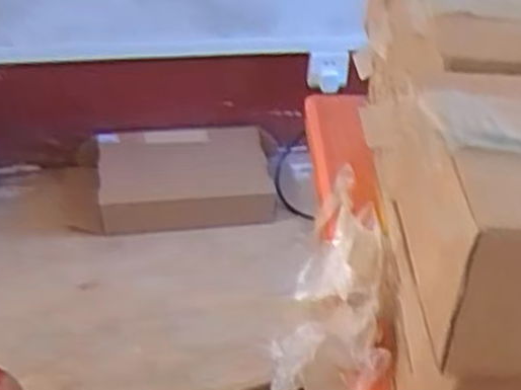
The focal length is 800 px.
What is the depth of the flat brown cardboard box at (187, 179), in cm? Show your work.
Endpoints: (97, 195), (272, 181)
True size: about 38.0 cm
Size in pixels = sqrt((272 - 97)^2 + (195 - 181)^2) = 176 px
Depth = focal length * true size / size in pixels = 800 * 38.0 / 176 = 172.7 cm
